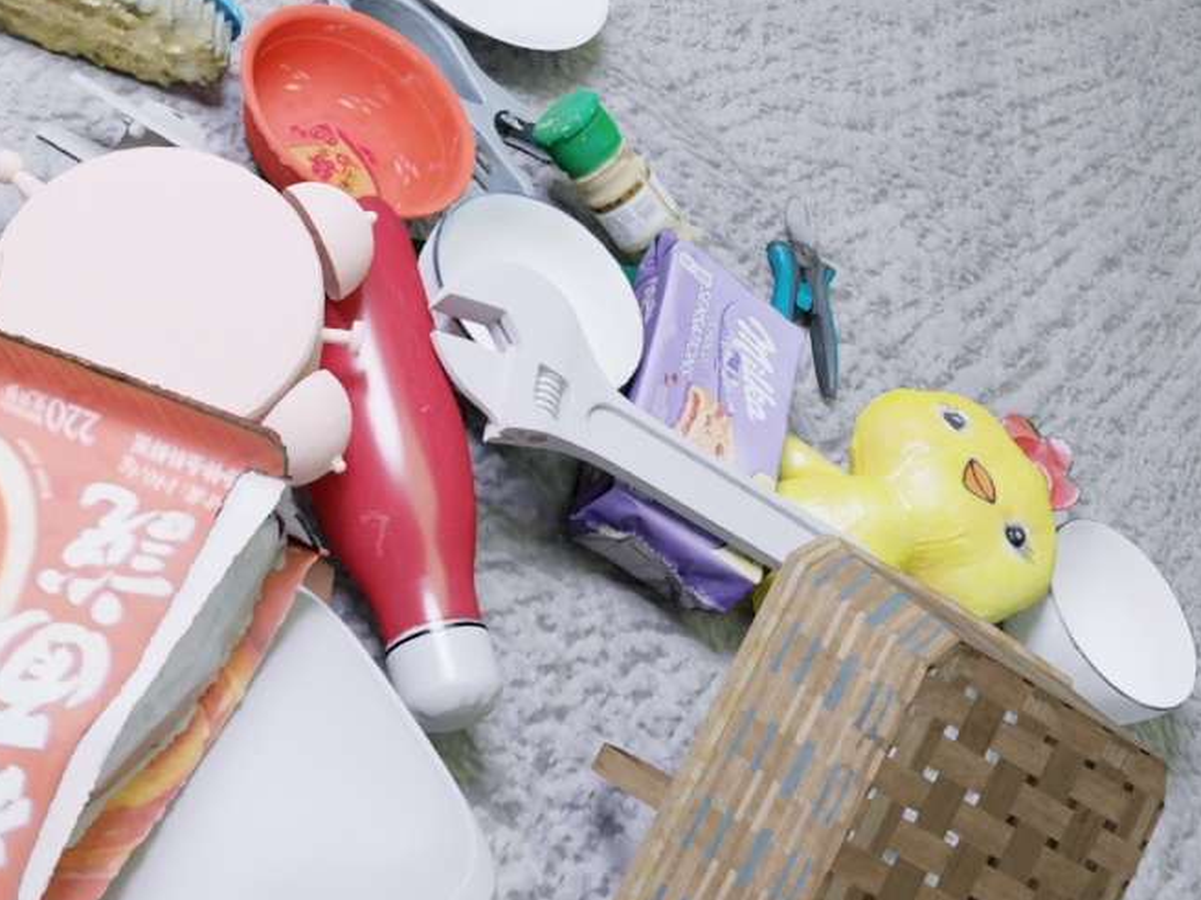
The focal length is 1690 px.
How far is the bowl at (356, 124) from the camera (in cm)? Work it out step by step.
Edge pixels: (244, 128), (473, 130)
Actual size across the line of sight ~ 11.4 cm
Size in the image = sqrt((473 - 244)**2 + (130 - 128)**2) = 229 px
Depth = focal length * actual size / size in the image = 1690 * 11.4 / 229 = 84.1 cm
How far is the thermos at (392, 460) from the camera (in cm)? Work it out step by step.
Edge pixels: (359, 200), (430, 733)
Actual size across the line of sight ~ 23.0 cm
Size in the image = sqrt((430 - 359)**2 + (733 - 200)**2) = 538 px
Depth = focal length * actual size / size in the image = 1690 * 23.0 / 538 = 72.2 cm
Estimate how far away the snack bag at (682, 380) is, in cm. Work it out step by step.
Edge pixels: (738, 280), (651, 588)
Actual size across the line of sight ~ 16.2 cm
Size in the image = sqrt((738 - 651)**2 + (588 - 280)**2) = 320 px
Depth = focal length * actual size / size in the image = 1690 * 16.2 / 320 = 85.6 cm
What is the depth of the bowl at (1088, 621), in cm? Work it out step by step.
Edge pixels: (1053, 573), (1193, 692)
Actual size across the line of sight ~ 10.2 cm
Size in the image = sqrt((1193 - 1053)**2 + (692 - 573)**2) = 184 px
Depth = focal length * actual size / size in the image = 1690 * 10.2 / 184 = 93.7 cm
